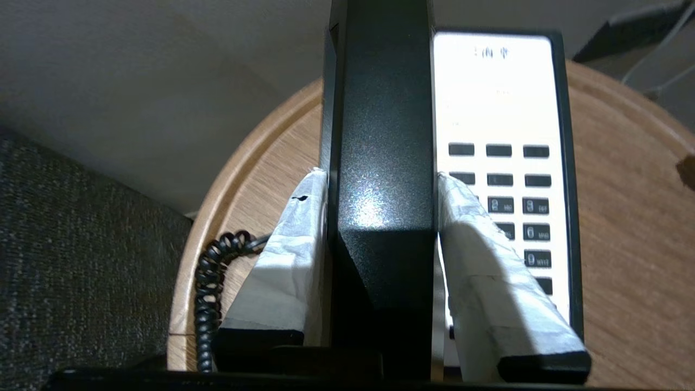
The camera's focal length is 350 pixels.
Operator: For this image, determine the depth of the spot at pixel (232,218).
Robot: Approx. 257 millimetres
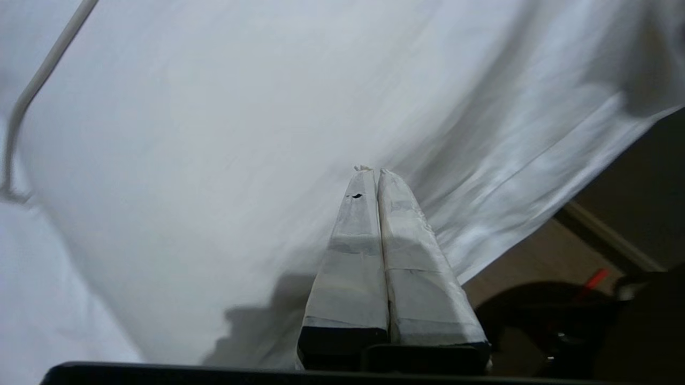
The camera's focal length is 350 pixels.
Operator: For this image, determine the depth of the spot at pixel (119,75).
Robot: Approx. 179 millimetres
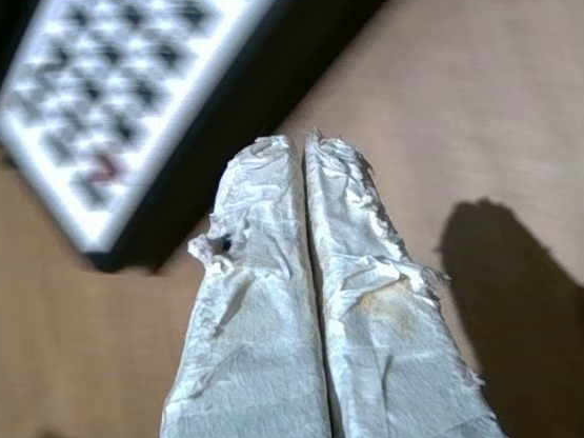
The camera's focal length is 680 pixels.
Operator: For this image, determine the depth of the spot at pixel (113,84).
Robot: Approx. 226 millimetres
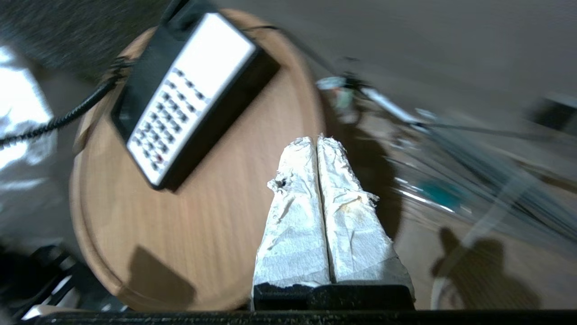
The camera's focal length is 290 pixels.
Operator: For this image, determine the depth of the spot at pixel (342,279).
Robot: Approx. 71 millimetres
